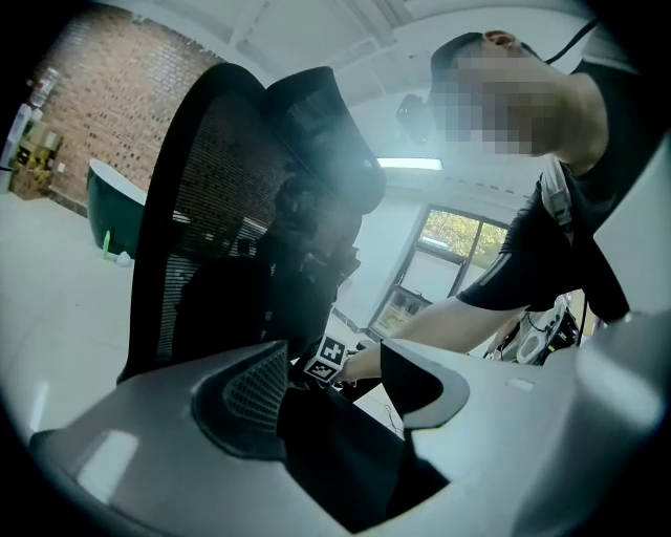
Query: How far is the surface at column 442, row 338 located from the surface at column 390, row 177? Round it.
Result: approx. 11ft
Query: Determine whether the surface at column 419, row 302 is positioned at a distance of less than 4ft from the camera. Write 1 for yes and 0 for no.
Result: 0
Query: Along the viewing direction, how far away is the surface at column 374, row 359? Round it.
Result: approx. 1ft
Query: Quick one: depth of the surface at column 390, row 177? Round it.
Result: approx. 9ft
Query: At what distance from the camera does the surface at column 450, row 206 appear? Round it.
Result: approx. 8ft
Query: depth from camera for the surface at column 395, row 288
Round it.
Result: approx. 9ft
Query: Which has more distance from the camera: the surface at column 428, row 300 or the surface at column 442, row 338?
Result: the surface at column 428, row 300
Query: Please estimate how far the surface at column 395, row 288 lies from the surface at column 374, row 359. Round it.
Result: approx. 8ft
